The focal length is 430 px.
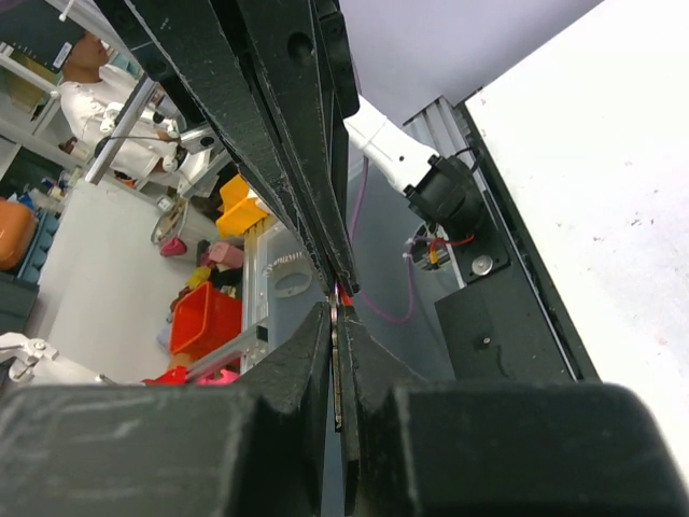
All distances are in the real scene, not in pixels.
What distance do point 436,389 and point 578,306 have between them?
0.530 meters

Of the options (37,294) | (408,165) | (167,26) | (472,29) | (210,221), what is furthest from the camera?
(210,221)

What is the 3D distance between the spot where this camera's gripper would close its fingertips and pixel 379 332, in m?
0.541

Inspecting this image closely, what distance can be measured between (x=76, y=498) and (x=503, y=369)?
21.57 inches

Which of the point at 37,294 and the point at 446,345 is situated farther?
the point at 37,294

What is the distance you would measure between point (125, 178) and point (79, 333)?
1210 millimetres

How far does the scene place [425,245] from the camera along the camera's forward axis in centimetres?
67.5

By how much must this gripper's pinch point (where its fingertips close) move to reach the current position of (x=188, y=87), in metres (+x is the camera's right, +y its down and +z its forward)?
(-0.043, -0.069, -0.024)

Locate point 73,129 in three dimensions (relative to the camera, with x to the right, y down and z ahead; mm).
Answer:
(-905, -429, 1413)

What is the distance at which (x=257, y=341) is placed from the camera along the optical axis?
855mm

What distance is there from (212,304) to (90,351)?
0.720 metres

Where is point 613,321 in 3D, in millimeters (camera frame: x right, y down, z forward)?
(296, 70, 458)

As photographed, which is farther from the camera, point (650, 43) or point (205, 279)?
point (205, 279)

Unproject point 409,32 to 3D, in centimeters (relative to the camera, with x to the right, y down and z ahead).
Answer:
(11.1, -36.9, 69.3)

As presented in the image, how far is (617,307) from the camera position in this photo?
18.13 inches

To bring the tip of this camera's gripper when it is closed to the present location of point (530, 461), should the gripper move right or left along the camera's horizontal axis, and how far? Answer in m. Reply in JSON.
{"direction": "right", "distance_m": 0.016}

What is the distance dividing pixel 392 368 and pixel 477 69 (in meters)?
0.804

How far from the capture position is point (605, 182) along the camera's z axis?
1.725 ft

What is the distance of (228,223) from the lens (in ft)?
3.526

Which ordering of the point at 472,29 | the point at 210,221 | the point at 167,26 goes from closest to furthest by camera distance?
the point at 167,26 < the point at 472,29 < the point at 210,221

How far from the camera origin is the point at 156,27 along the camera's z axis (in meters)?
0.116

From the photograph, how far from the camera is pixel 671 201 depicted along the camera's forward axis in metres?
0.466

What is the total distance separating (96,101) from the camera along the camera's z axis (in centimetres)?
137.1

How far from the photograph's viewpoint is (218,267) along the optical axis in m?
2.776

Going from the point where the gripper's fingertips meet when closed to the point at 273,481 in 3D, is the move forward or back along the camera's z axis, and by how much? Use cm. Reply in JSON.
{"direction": "back", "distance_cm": 9.8}

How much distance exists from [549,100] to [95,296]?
243.8 cm

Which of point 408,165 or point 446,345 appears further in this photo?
point 446,345
